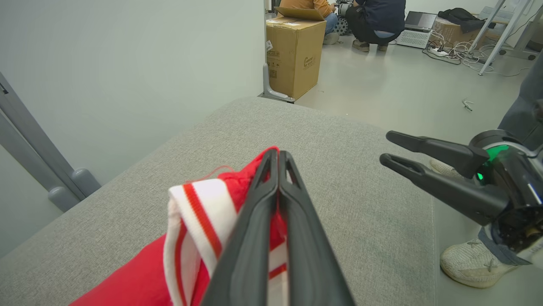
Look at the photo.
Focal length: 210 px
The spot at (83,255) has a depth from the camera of 10 inches.
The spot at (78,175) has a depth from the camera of 20 inches.
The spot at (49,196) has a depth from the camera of 18 inches.
